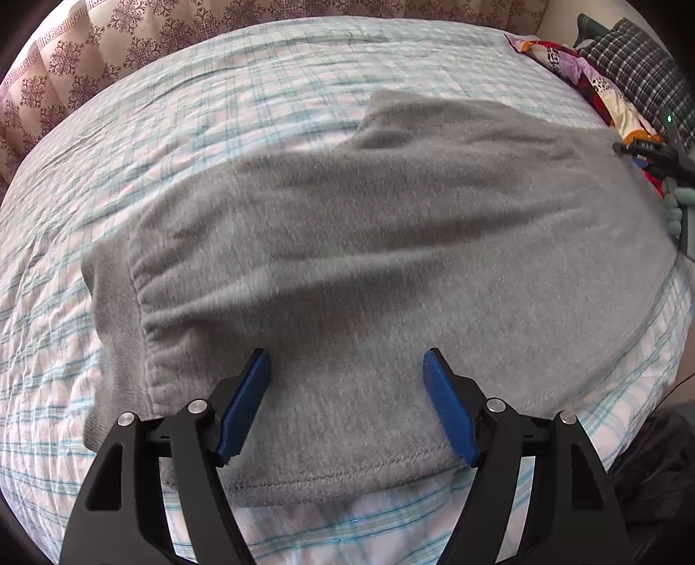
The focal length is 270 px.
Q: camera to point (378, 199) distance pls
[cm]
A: About 14.4 centimeters.
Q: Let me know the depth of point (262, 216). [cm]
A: 12.5 centimeters, roughly.
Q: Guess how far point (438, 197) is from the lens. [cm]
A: That's 15.4 centimeters.
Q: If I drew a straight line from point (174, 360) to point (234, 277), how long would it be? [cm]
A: The distance is about 5.2 centimeters.
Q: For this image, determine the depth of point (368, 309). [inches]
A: I'd say 5.1 inches.
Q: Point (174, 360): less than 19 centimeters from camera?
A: yes
